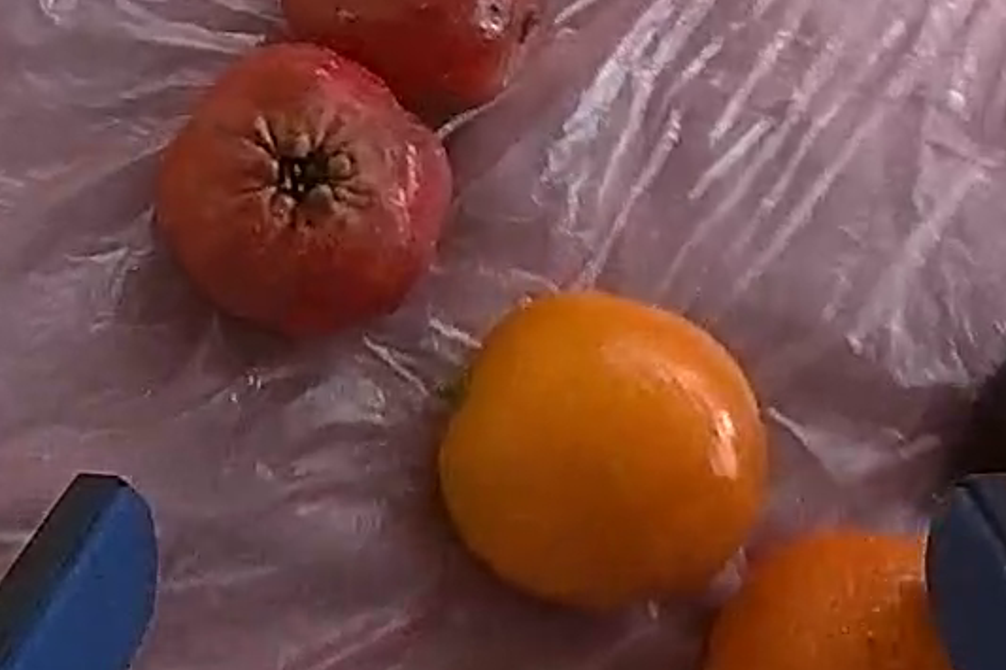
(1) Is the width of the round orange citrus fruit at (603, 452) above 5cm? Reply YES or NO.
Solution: NO
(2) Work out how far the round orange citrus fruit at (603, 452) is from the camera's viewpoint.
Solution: About 12.4cm.
